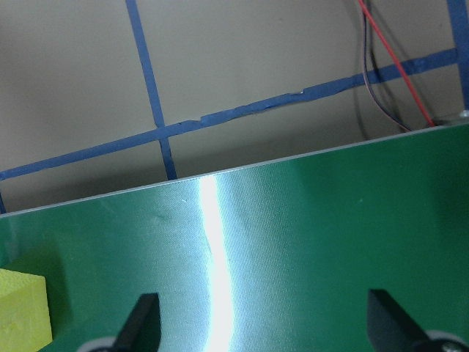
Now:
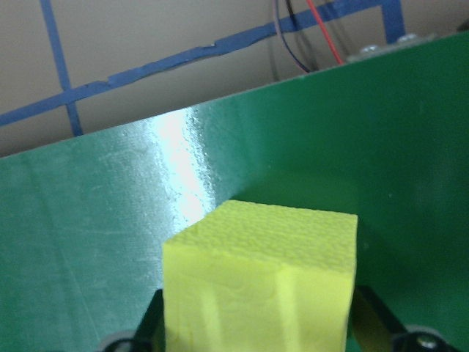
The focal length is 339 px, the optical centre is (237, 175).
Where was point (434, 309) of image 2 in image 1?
out of view
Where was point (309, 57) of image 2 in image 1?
[392, 106]
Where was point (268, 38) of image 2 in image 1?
[354, 88]
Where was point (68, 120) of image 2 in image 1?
[160, 153]
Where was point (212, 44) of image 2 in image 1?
[301, 91]
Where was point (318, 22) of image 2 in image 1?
[402, 75]
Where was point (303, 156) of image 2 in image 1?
[411, 199]
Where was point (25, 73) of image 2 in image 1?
[120, 111]
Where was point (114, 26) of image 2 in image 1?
[209, 74]
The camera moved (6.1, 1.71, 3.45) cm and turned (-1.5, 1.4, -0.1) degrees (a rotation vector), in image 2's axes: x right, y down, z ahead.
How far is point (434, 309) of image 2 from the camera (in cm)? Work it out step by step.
Same point in image 1: out of view, so can't triangulate
Depth by eye ≈ 14.6 cm
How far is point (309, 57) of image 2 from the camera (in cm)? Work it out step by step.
Same point in image 1: (392, 106)
Lens distortion: small
Without the rotation = (392, 106) rotated by (1.5, -1.4, 0.1) degrees = (383, 98)
Shift in x = 383 − 309 = 74 px
Pixels from centre = 383 − 237 = 146 px
Depth = (focal length × move right − pixels from centre × move ahead) ÷ shift = (339 × 6.1 − 146 × 3.45) ÷ 74 = (2067.9 − 503.7) ÷ 74 = 1564.2 ÷ 74 = 21.1 cm
